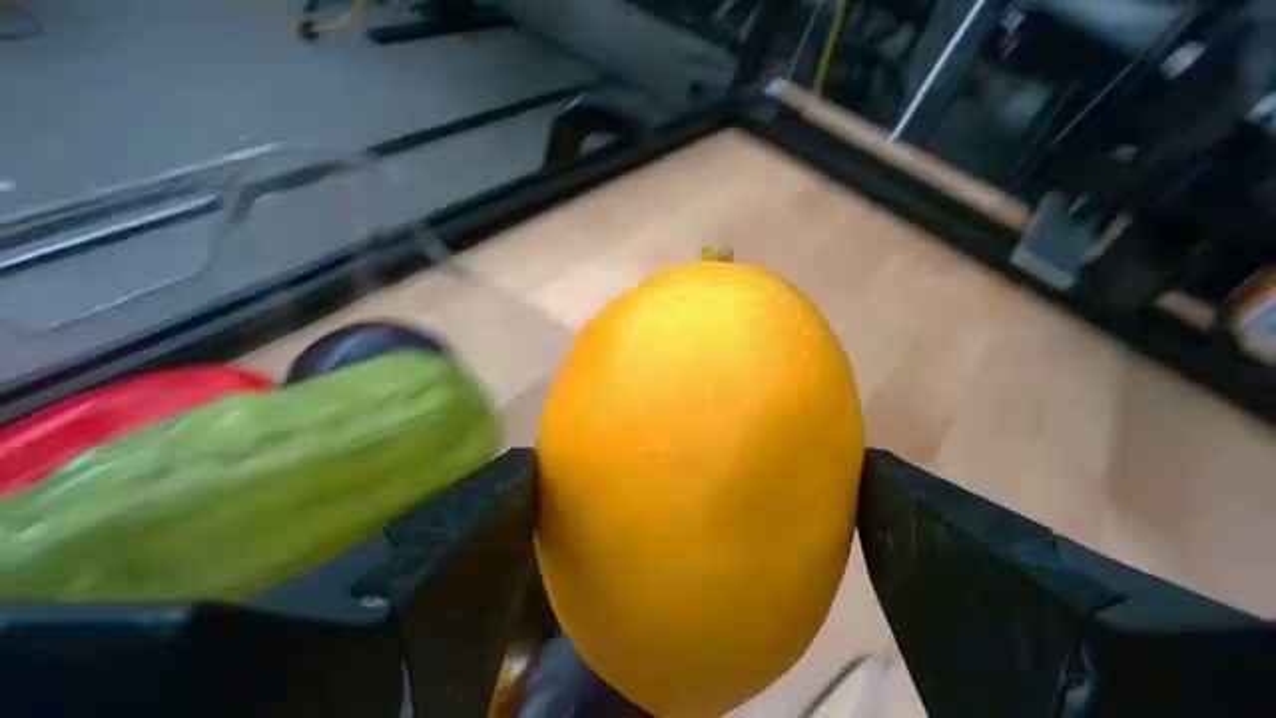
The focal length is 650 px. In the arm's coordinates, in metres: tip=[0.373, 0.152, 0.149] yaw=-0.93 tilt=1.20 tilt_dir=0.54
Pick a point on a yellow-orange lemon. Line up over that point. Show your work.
Yellow-orange lemon: pixel (702, 441)
Spot straight below the gripper: (703, 478)
Offset right in the image ≈ -0.008 m
Offset up in the image ≈ -0.012 m (measured in the arm's xy plane; from this camera angle, the point appears above the landing spot)
Image right, in the arm's axes = (cos(yaw), sin(yaw)) = (cos(-0.93), sin(-0.93)) = (0.598, -0.802)
Image up, in the arm's axes = (-sin(yaw), cos(yaw)) = (0.802, 0.598)
Move = offset right × image right + offset up × image up = -0.008 × (0.598, -0.802) + (-0.012) × (0.802, 0.598) = (-0.014, -0.001) m
New position = tip + move = (0.373, 0.152) + (-0.014, -0.001) = (0.359, 0.151) m
Length of the move = √((-0.014)² + (-0.001)²) = 0.014 m
Lined up before the move (within 0.02 m)? 0.014 < 0.02, so yes
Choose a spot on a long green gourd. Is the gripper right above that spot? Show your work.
Long green gourd: pixel (196, 511)
Spot straight below the gripper: (703, 478)
Offset right in the image ≈ -0.091 m
Offset up in the image ≈ 0.005 m (measured in the arm's xy plane; from this camera angle, the point appears below the landing spot)
Image right, in the arm's axes = (cos(yaw), sin(yaw)) = (cos(-0.93), sin(-0.93)) = (0.598, -0.802)
Image up, in the arm's axes = (-sin(yaw), cos(yaw)) = (0.802, 0.598)
Move = offset right × image right + offset up × image up = -0.091 × (0.598, -0.802) + 0.005 × (0.802, 0.598) = (-0.050, 0.076) m
New position = tip + move = (0.373, 0.152) + (-0.050, 0.076) = (0.323, 0.228) m
Length of the move = √((-0.050)² + 0.076²) = 0.091 m
Lined up (within 0.02 m)? 0.091 ≥ 0.02, so no
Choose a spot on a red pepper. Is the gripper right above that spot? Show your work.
Red pepper: pixel (112, 409)
Spot straight below the gripper: (703, 478)
Offset right in the image ≈ -0.142 m
Offset up in the image ≈ 0.054 m
Image right, in the arm's axes = (cos(yaw), sin(yaw)) = (cos(-0.93), sin(-0.93)) = (0.598, -0.802)
Image up, in the arm's axes = (-sin(yaw), cos(yaw)) = (0.802, 0.598)
Move = offset right × image right + offset up × image up = -0.142 × (0.598, -0.802) + 0.054 × (0.802, 0.598) = (-0.042, 0.146) m
New position = tip + move = (0.373, 0.152) + (-0.042, 0.146) = (0.331, 0.298) m
Length of the move = √((-0.042)² + 0.146²) = 0.152 m
Lined up (within 0.02 m)? 0.152 ≥ 0.02, so no
